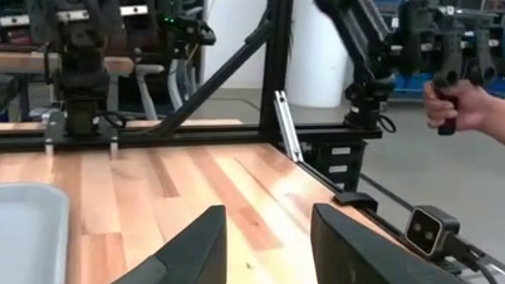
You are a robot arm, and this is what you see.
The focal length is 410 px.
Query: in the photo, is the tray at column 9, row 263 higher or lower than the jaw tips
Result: lower
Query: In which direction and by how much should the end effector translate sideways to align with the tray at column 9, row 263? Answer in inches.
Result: left 9.3
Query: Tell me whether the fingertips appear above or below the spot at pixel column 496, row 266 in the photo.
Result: above
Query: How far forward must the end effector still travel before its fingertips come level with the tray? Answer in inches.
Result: 9.4
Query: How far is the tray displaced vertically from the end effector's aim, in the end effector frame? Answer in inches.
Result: down 7.2
